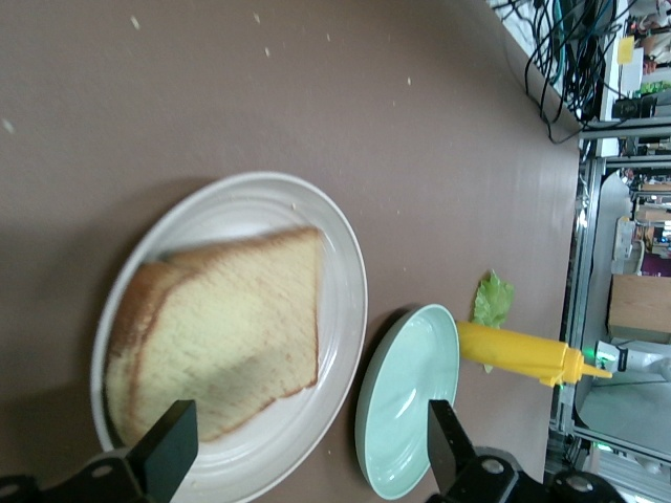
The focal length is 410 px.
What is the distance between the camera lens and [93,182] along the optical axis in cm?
18.6

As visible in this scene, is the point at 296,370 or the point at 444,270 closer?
the point at 296,370

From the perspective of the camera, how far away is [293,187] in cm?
25.3

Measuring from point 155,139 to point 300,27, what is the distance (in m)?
0.14

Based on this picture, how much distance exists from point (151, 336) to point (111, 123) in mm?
103

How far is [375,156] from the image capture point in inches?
14.40

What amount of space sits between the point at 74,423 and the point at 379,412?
0.938 feet

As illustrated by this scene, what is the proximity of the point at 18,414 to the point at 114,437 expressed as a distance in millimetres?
41

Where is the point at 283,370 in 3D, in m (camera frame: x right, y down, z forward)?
(-0.039, 0.081, 0.287)

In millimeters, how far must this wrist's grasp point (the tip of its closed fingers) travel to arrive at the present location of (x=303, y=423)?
159

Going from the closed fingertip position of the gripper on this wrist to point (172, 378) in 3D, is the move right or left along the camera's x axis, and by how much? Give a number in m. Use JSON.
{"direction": "left", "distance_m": 0.077}

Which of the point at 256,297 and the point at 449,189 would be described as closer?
the point at 256,297

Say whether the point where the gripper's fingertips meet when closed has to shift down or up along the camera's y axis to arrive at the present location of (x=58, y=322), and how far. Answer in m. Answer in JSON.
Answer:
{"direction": "up", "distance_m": 0.032}

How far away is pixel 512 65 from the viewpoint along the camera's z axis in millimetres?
637

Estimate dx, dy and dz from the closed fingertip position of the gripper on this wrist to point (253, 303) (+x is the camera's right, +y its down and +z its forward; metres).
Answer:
(-0.044, -0.032, 0.091)

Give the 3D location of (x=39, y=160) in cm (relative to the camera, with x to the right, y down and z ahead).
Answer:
(-12.6, -4.0, 16.9)

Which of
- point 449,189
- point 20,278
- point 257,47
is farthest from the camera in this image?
point 449,189

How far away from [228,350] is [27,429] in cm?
9.8

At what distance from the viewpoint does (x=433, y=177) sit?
0.46 metres

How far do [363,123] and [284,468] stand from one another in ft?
0.90

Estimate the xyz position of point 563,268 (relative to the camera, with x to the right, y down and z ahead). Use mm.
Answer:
(674, 39, 1212)

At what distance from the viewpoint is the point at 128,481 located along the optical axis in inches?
3.93

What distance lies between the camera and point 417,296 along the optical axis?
46.1 centimetres

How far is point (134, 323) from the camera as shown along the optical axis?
18.4 centimetres

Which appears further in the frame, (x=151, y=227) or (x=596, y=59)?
(x=596, y=59)

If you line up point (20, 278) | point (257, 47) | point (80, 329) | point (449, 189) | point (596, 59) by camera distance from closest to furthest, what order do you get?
point (20, 278), point (80, 329), point (257, 47), point (449, 189), point (596, 59)

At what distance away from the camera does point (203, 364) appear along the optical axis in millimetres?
228
